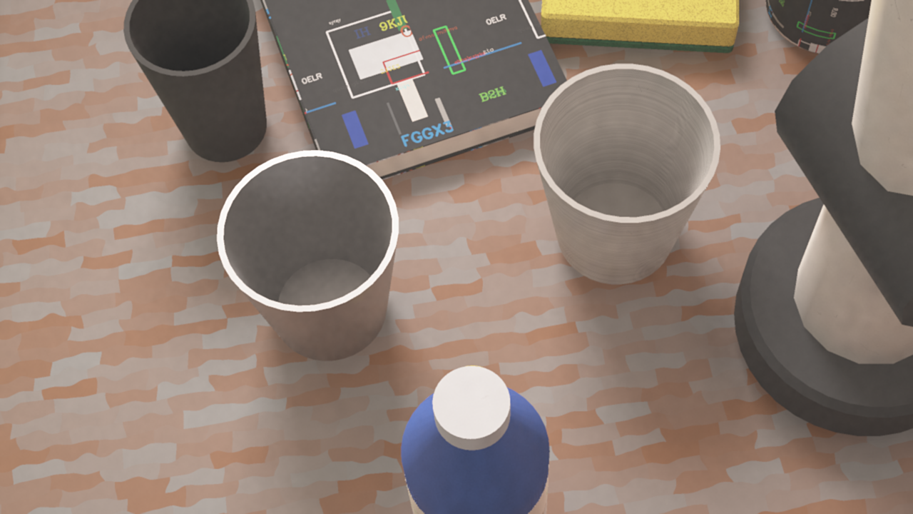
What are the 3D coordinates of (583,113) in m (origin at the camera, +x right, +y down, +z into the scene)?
(0.066, -0.075, 0.744)

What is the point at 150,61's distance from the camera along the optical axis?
2.525 feet

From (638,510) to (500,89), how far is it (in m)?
0.25

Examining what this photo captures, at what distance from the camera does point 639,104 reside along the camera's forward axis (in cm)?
74.4

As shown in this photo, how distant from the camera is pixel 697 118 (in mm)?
719

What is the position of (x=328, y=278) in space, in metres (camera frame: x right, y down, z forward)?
(-0.070, 0.012, 0.780)

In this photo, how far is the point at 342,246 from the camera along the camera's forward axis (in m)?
0.77

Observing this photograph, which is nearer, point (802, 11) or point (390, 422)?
point (390, 422)

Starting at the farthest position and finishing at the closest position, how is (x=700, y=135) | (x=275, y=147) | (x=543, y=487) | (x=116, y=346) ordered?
(x=275, y=147) → (x=116, y=346) → (x=700, y=135) → (x=543, y=487)

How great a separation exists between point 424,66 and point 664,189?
0.15 meters

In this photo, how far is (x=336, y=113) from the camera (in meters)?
0.81

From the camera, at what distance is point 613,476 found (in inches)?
28.62

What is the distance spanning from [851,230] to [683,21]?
255mm

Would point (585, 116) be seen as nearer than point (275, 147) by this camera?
Yes

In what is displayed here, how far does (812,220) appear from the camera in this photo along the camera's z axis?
2.458 feet

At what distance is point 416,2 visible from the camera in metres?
0.84

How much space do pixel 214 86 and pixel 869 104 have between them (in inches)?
13.61
